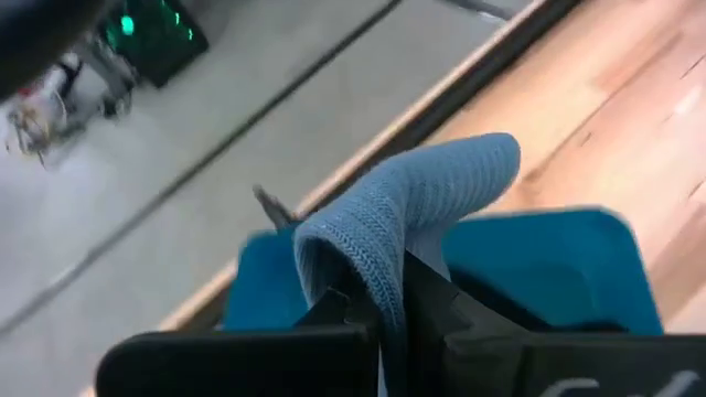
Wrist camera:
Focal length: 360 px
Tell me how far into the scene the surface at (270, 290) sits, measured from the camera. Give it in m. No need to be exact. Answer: about 0.30 m
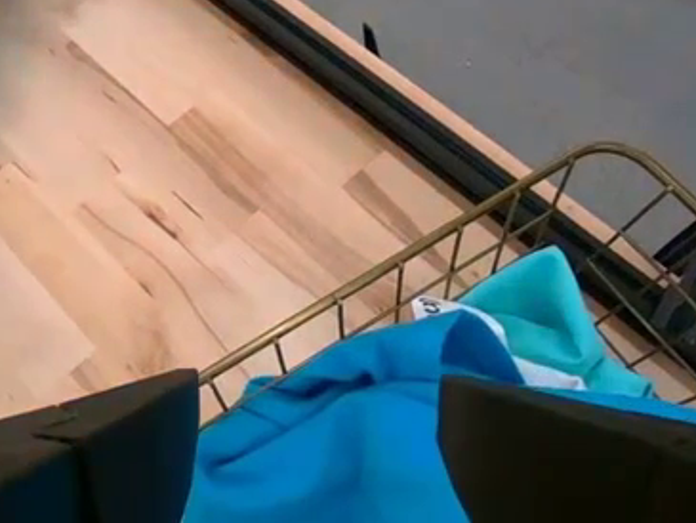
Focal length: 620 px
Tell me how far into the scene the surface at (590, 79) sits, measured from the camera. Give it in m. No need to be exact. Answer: about 1.57 m
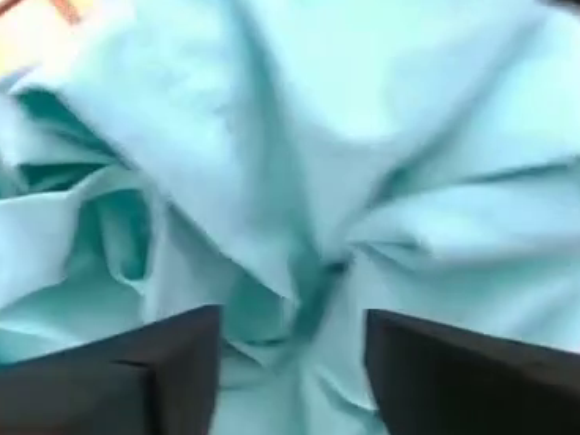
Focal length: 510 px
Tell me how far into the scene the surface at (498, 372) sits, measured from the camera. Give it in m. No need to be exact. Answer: about 0.06 m
